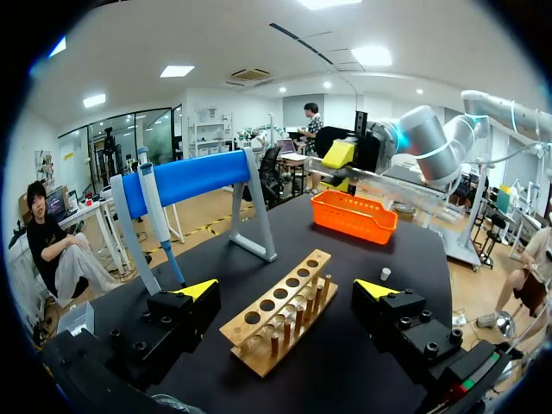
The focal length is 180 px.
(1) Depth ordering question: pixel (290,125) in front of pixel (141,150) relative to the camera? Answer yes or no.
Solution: No.
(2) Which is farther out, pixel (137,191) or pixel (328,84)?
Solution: pixel (328,84)
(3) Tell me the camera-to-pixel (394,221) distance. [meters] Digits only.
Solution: 0.53
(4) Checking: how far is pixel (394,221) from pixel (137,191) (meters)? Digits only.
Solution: 0.67
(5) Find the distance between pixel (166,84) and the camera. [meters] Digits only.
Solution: 2.77
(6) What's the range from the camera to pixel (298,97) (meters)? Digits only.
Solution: 5.16
